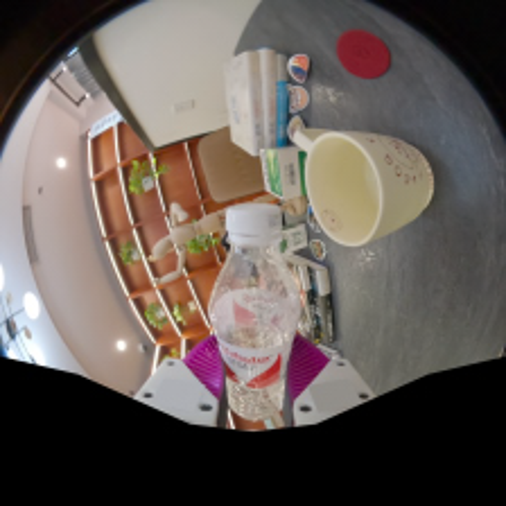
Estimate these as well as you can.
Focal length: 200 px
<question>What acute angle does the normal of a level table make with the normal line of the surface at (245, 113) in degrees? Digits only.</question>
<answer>4</answer>
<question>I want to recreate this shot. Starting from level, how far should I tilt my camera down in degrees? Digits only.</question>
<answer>11</answer>
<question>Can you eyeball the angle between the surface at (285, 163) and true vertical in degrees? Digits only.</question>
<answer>4</answer>
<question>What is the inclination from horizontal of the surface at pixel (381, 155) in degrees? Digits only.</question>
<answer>87</answer>
